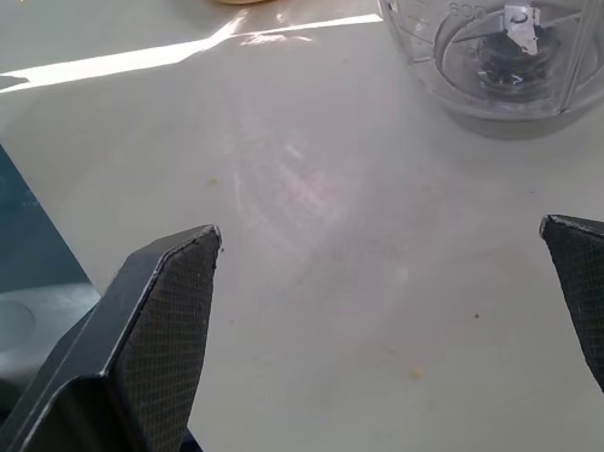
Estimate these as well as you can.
Input: Say the depth of the surface at (364, 257). Give it in inches. Leave out the unit.
Output: 7.7
Input: Estimate the real-world distance between the surface at (0, 392) and the surface at (364, 257). Give it in inches. Leave out the unit.
Output: 11.4
Input: Pick the nearer of the surface at (147, 403) and the surface at (60, 293).
Output: surface at (147, 403)
